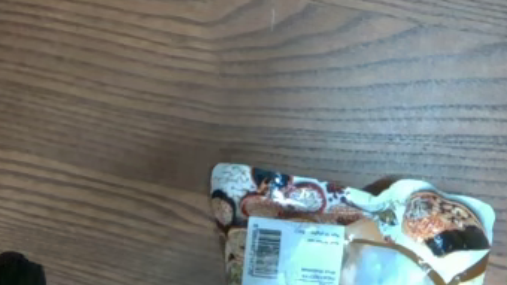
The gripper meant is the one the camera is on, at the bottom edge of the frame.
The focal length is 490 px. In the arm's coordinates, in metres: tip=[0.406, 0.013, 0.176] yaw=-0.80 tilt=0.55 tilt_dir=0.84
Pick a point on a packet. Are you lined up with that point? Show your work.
Packet: at (354, 264)
Spot straight below the gripper: (279, 203)
Gap right in the picture ≈ 0.039 m
Gap up in the picture ≈ -0.031 m
Picture right, in the arm's axes = (cos(yaw), sin(yaw)) = (cos(-0.80), sin(-0.80)) = (0.697, -0.717)
Picture up, in the arm's axes = (-sin(yaw), cos(yaw)) = (0.717, 0.697)
Move = gap right · picture right + gap up · picture up = 0.039 · (0.697, -0.717) + (-0.031) · (0.717, 0.697) = (0.005, -0.050) m
Goal = tip + move = (0.406, 0.013) + (0.005, -0.050) = (0.411, -0.037) m
Distance to move = √(0.005² + (-0.050)²) = 0.050 m
Lined up (within 0.02 m)? 0.050 ≥ 0.02, so no
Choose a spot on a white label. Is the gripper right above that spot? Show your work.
White label: at (294, 249)
Spot straight below the gripper: (279, 203)
Gap right in the picture ≈ 0.008 m
Gap up in the picture ≈ -0.022 m
Picture right, in the arm's axes = (cos(yaw), sin(yaw)) = (cos(-0.80), sin(-0.80)) = (0.697, -0.717)
Picture up, in the arm's axes = (-sin(yaw), cos(yaw)) = (0.717, 0.697)
Move = gap right · picture right + gap up · picture up = 0.008 · (0.697, -0.717) + (-0.022) · (0.717, 0.697) = (-0.010, -0.021) m
Goal = tip + move = (0.406, 0.013) + (-0.010, -0.021) = (0.396, -0.008) m
Distance to move = √((-0.010)² + (-0.021)²) = 0.023 m
Lined up (within 0.02 m)? 0.023 ≥ 0.02, so no
